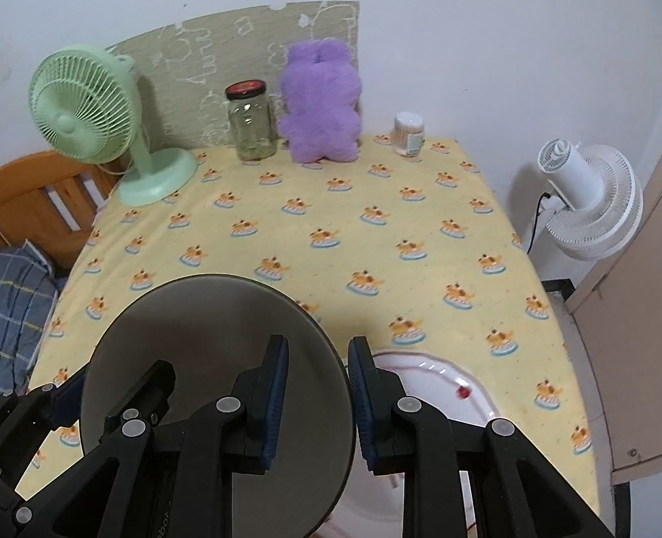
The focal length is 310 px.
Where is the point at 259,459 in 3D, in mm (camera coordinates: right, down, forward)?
(-17, 46, 63)

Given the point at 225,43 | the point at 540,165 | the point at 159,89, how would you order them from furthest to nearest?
the point at 540,165, the point at 159,89, the point at 225,43

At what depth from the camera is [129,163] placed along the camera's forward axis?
0.599 meters

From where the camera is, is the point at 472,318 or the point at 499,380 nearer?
the point at 499,380

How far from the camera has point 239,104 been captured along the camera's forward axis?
457 mm

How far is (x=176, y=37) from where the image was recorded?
15.90 inches

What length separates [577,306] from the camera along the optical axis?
1088 millimetres

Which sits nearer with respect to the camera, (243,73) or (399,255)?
(399,255)

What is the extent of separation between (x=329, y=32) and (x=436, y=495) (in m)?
0.615

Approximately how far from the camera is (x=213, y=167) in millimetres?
541

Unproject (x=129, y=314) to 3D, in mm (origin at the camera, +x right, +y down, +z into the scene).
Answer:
(-95, 22, 124)

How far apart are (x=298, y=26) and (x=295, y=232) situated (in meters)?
0.382

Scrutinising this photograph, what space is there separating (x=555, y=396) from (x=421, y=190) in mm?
368

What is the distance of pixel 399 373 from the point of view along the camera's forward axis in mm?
254

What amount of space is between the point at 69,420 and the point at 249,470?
0.113 metres

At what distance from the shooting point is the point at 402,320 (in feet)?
1.121

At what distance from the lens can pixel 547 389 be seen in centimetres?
27.6

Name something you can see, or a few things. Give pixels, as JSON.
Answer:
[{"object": "white fan", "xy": [586, 198]}]
